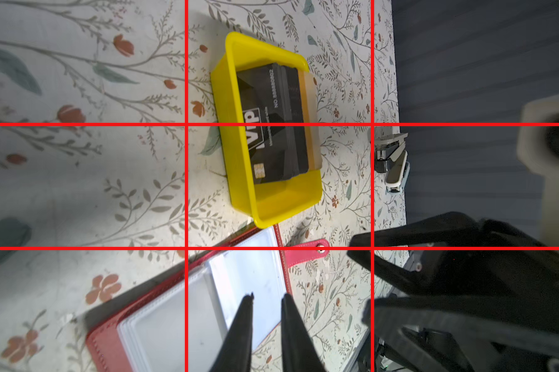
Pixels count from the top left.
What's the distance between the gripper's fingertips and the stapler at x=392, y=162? 16.4 in.
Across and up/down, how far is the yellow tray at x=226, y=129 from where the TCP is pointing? 1.2 in left / 2.0 in up.
